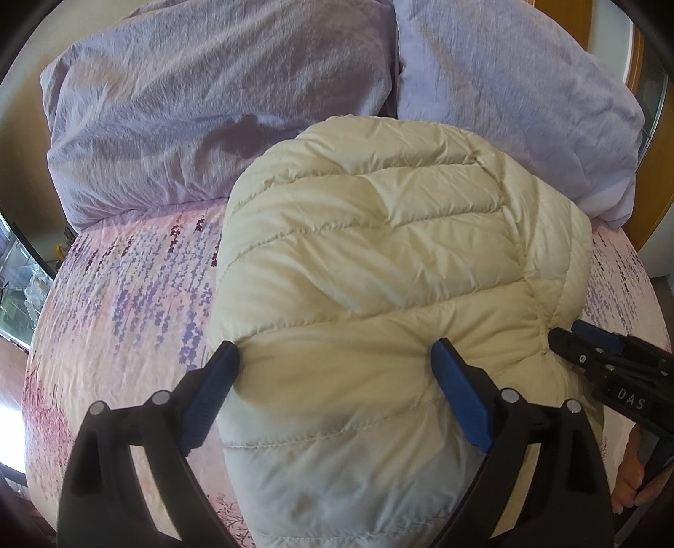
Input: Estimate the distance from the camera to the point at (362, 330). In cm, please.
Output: 10.6
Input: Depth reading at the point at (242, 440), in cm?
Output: 8.9
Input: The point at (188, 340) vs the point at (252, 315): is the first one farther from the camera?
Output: Yes.
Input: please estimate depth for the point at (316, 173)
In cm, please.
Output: 14.6
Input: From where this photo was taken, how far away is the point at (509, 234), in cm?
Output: 13.5
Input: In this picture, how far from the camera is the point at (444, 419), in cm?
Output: 8.8
